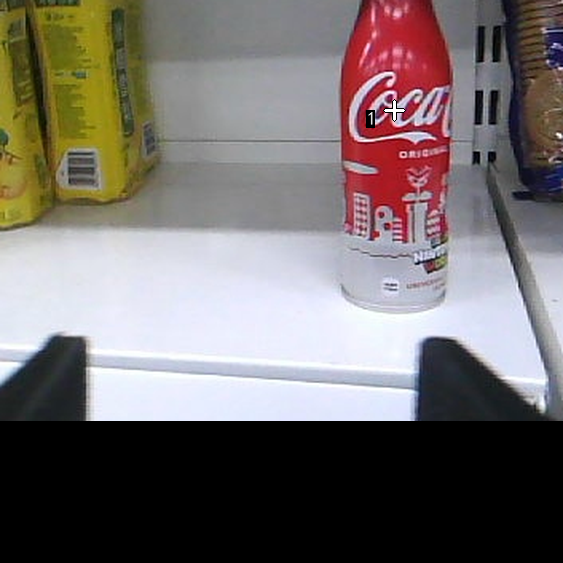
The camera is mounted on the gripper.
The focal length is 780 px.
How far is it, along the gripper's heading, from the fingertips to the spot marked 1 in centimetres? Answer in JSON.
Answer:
{"value_cm": 23.9}
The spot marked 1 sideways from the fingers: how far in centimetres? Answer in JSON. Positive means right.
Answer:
{"right_cm": 6.4}
